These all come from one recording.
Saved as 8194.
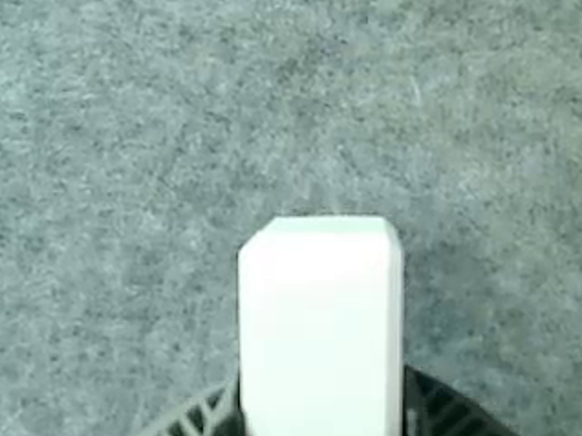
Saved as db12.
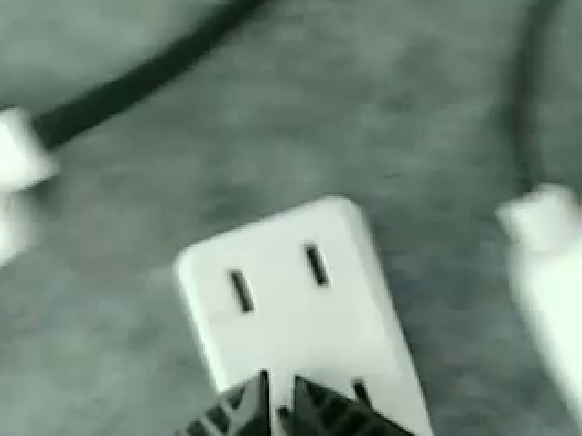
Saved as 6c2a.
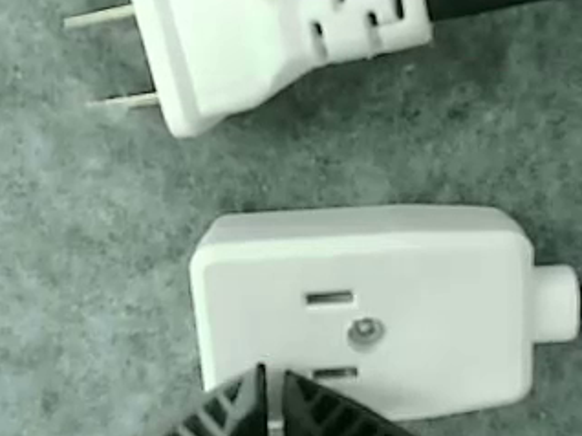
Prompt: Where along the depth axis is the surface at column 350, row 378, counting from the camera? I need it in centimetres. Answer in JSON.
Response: {"estimate_cm": 12}

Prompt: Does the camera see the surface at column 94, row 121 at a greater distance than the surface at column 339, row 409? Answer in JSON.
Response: {"estimate": true}

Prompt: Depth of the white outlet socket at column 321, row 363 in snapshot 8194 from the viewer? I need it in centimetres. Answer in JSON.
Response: {"estimate_cm": 11}

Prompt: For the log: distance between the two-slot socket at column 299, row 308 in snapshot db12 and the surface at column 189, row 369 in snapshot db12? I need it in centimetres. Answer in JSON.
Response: {"estimate_cm": 3}

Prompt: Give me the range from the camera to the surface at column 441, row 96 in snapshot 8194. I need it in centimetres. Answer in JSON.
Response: {"estimate_cm": 19}

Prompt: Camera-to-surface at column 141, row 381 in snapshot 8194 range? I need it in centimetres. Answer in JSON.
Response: {"estimate_cm": 17}

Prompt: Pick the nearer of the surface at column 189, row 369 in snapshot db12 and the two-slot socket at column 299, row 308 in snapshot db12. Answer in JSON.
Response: {"estimate": "two-slot socket at column 299, row 308 in snapshot db12"}

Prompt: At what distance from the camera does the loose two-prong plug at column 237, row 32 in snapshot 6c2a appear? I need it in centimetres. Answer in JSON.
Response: {"estimate_cm": 11}

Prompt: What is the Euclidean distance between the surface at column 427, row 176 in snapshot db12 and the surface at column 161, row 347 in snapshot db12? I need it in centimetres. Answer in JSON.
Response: {"estimate_cm": 6}

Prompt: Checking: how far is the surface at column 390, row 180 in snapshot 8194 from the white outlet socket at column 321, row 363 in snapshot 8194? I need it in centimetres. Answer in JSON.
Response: {"estimate_cm": 8}

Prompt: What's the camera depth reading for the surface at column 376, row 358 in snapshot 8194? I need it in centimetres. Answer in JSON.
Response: {"estimate_cm": 11}

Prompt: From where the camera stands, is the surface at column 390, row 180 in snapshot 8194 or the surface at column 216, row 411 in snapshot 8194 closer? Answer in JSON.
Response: {"estimate": "surface at column 216, row 411 in snapshot 8194"}

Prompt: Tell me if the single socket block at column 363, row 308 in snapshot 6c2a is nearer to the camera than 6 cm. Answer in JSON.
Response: {"estimate": false}

